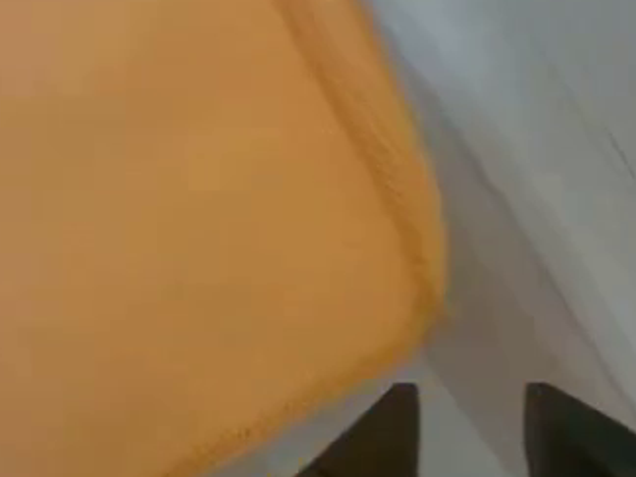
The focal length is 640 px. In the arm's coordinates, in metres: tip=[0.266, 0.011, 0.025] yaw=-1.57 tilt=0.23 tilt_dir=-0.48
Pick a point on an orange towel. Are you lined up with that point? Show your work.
Orange towel: pixel (114, 232)
Where the gripper would land: (439, 350)
Error right in the picture ≈ -0.070 m
Error up in the picture ≈ 0.027 m
Picture right, in the arm's axes = (cos(yaw), sin(yaw)) = (cos(-1.57), sin(-1.57)) = (0.001, -1.000)
Picture up, in the arm's axes = (-sin(yaw), cos(yaw)) = (1.000, 0.001)
Move = error right × picture right + error up × picture up = -0.070 × (0.001, -1.000) + 0.027 × (1.000, 0.001) = (0.027, 0.070) m
Goal = tip + move = (0.266, 0.011) + (0.027, 0.070) = (0.293, 0.081) m
Distance to move = √(0.027² + 0.070²) = 0.075 m
Lined up (within 0.02 m)? 0.075 ≥ 0.02, so no
